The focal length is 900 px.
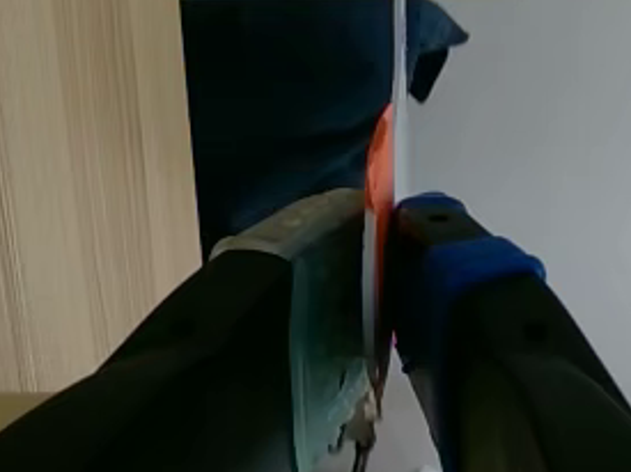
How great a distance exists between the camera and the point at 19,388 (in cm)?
35.1

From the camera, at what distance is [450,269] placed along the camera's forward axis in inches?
4.02

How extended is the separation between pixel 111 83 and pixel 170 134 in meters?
0.07

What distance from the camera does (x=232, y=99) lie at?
560mm

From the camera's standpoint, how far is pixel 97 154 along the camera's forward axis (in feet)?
1.34

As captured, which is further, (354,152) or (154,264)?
(354,152)

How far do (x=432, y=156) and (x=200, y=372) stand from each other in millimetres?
1474

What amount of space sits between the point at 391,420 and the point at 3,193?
2261mm

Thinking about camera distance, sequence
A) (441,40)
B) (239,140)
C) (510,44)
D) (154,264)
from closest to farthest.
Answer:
(154,264) → (239,140) → (441,40) → (510,44)

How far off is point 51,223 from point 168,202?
120mm

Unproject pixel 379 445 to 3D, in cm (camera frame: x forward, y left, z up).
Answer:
(250.2, -18.1, -57.8)

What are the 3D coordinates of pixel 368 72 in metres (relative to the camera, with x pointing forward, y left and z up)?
(0.561, -0.033, 0.102)

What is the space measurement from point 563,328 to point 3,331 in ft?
0.94

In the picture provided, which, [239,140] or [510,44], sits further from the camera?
[510,44]

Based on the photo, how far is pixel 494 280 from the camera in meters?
0.10

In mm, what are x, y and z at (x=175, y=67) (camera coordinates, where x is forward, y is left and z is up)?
(496, 73, 90)

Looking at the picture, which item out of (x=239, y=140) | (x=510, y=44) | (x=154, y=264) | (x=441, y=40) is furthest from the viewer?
(x=510, y=44)

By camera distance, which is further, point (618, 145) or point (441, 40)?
point (618, 145)

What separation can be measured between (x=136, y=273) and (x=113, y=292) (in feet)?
0.09

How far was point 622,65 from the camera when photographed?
1.28 m

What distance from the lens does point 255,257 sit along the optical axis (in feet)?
0.34

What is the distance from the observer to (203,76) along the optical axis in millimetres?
554

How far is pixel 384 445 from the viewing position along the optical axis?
249.7 cm
